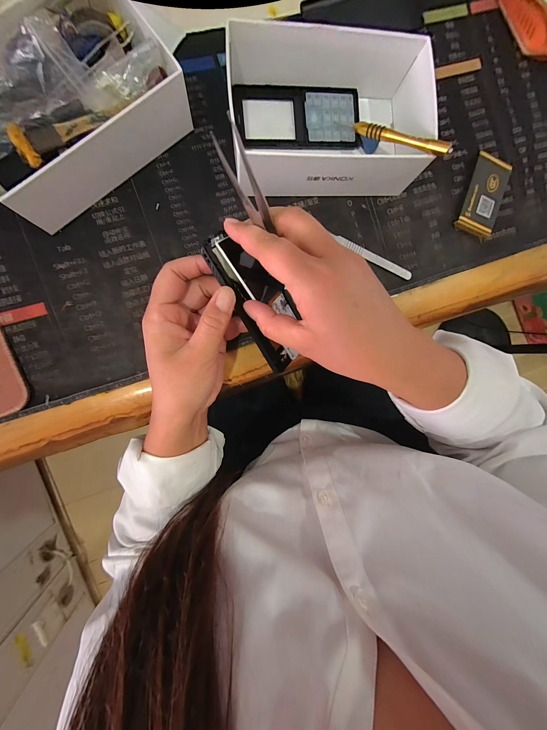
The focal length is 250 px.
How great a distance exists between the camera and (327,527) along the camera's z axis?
20.3 cm

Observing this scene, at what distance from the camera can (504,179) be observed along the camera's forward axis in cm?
28.3

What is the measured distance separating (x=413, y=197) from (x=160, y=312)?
292mm

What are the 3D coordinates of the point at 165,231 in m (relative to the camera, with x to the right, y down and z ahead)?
(-0.104, -0.129, 0.244)

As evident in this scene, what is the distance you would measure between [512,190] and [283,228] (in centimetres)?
31.7

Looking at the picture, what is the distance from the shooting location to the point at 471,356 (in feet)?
0.67

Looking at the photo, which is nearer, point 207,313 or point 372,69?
point 207,313

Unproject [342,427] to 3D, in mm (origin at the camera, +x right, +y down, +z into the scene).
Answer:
(94, 85, 343)

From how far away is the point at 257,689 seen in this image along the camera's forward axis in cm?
14.1

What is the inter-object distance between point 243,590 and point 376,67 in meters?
0.46

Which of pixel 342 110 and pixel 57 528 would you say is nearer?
pixel 342 110

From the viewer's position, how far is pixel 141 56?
193mm

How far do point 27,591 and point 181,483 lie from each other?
96.8 centimetres

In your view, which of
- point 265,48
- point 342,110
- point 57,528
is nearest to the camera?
point 265,48

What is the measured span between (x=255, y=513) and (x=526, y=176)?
474mm

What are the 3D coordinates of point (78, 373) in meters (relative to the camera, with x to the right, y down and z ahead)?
(-0.185, 0.008, 0.239)

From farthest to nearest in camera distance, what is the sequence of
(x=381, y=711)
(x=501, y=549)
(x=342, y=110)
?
1. (x=342, y=110)
2. (x=501, y=549)
3. (x=381, y=711)

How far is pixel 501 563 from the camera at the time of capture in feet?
0.53

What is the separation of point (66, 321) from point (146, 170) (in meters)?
0.16

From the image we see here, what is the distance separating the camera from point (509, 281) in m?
0.31

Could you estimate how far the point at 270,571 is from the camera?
18.5 cm

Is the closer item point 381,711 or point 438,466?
point 381,711

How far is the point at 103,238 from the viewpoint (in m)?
0.24
